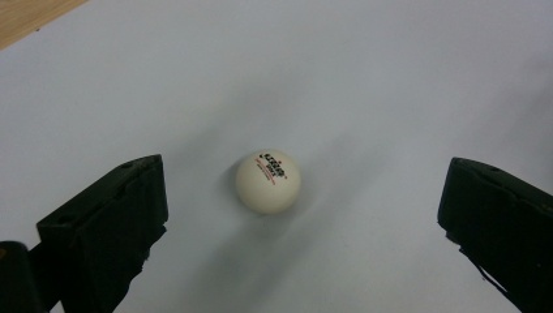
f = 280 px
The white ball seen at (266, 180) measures 39 millimetres across.
